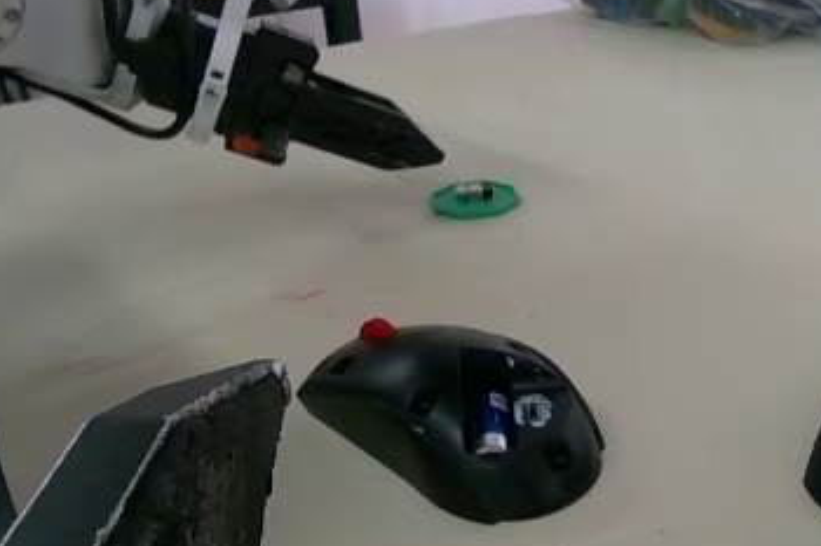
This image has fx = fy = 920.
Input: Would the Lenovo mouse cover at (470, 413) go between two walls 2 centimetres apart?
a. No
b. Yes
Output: a
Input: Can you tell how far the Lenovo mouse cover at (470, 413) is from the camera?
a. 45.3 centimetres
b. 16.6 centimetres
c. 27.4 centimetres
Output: c
